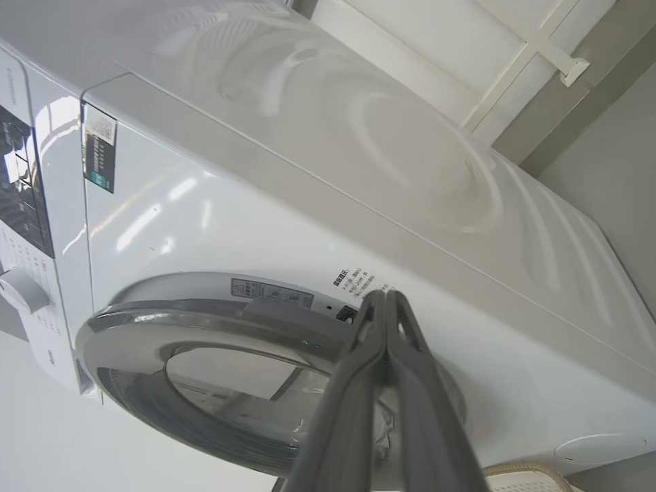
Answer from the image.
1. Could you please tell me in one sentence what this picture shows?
It shows a white front-loading washing machine with its round door, seen at a tilted angle with a gripper in the foreground.
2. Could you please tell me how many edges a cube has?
A cube has 12 edges.
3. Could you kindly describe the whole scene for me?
A glossy white front-loading appliance fills most of the view, tilted on its side by the camera angle, with a round door, a control panel and several stickers. Grey gripper fingers reach in from the bottom edge. A pale wall and a white frame with crossing bars can be seen in the background.
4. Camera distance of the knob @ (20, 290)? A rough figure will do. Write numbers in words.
Thirty-four centimetres.
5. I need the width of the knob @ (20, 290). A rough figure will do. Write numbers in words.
Five centimetres.
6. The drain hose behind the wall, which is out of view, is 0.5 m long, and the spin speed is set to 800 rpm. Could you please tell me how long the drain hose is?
0.5 m
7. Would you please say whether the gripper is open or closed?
The gripper looks closed, with its fingertips close together.
